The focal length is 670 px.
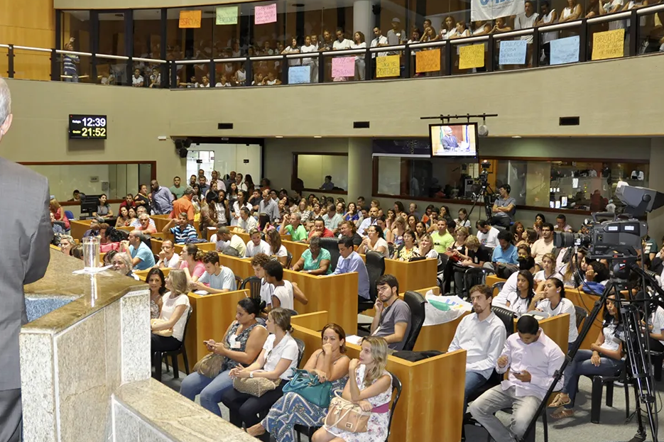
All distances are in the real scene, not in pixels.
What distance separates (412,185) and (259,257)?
8.89 m

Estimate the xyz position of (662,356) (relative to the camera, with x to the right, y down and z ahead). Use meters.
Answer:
(3.14, 1.29, 6.48)

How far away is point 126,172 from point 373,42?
274 inches

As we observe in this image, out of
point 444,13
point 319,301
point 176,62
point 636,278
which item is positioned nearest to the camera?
point 636,278

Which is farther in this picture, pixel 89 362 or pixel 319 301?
pixel 319 301

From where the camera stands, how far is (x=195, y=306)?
6896 mm

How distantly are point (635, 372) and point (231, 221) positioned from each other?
426 inches

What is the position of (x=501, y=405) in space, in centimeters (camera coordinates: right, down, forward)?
(132, 144, 529)

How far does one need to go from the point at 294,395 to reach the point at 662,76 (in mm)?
7757

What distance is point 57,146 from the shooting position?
49.2 ft

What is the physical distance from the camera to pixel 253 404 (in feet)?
16.9

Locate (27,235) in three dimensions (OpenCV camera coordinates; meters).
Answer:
(-0.80, 0.04, 1.74)

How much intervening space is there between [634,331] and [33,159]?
1350 cm

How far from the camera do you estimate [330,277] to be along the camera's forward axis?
7861 millimetres

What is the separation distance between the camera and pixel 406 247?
385 inches

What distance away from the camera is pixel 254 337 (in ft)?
18.1

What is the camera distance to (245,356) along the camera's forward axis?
5.51m

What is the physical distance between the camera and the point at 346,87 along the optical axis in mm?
14577

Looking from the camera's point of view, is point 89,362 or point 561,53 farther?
point 561,53

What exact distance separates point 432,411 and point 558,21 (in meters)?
8.63

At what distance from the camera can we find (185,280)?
6.67 meters

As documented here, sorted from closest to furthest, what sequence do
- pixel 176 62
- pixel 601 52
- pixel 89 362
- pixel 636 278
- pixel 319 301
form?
pixel 89 362, pixel 636 278, pixel 319 301, pixel 601 52, pixel 176 62

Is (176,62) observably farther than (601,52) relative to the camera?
Yes
